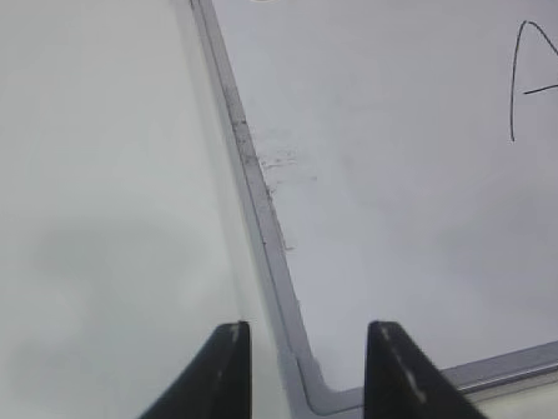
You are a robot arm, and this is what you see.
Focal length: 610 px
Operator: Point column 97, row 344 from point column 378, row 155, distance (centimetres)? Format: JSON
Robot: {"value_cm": 21.3}
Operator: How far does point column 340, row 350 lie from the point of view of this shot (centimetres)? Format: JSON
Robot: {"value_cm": 32.5}
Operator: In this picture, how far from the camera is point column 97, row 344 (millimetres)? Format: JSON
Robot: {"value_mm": 343}
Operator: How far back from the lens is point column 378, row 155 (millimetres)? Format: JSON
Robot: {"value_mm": 414}
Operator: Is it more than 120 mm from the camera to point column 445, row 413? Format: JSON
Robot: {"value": false}
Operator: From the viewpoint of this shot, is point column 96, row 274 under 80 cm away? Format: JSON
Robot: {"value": true}
